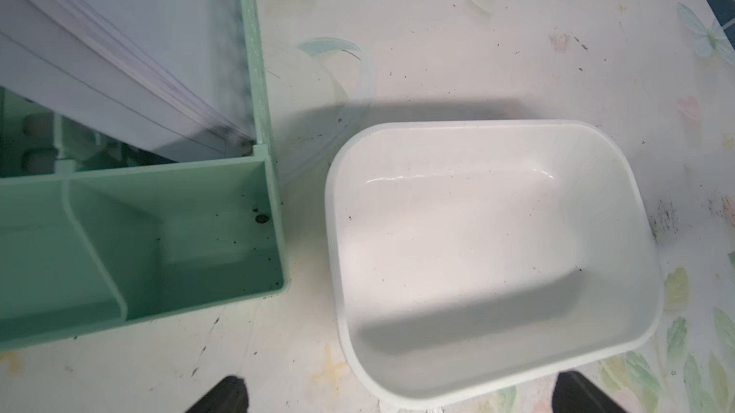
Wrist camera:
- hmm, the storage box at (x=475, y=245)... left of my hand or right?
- right
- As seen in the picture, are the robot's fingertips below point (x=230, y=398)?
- no
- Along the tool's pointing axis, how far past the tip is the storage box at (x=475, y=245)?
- 169mm
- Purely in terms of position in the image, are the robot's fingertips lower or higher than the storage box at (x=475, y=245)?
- lower
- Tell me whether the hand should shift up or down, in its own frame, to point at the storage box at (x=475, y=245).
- down
